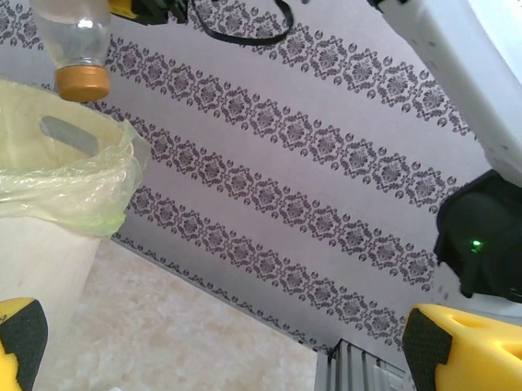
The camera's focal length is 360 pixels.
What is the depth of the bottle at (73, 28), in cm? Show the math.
Real size ≈ 5.2 cm
Edges: (41, 35), (109, 21)
Size in the image = sqrt((109 - 41)^2 + (35 - 21)^2) = 69 px
Distance from the camera = focal length * real size / size in the image = 360 * 5.2 / 69 = 27.1 cm
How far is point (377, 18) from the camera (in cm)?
56.9
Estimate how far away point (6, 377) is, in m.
0.079
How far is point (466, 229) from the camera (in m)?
0.289
